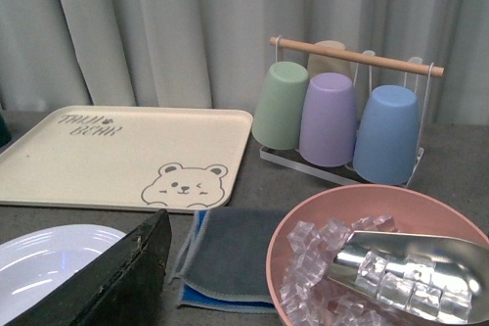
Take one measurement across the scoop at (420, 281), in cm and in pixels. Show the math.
Physical size ≈ 7.1 cm
Edges: (413, 315), (431, 235)
Apparent size = √((431 − 413)² + (315 − 235)²) = 82 px
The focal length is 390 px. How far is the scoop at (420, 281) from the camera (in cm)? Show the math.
Distance from the camera = focal length × physical size / apparent size = 390 × 7.1 / 82 = 33.8 cm
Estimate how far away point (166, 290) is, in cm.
41.1
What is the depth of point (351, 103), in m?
0.482
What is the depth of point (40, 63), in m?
0.701
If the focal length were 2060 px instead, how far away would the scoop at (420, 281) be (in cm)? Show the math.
Distance from the camera = focal length × physical size / apparent size = 2060 × 7.1 / 82 = 178.4 cm
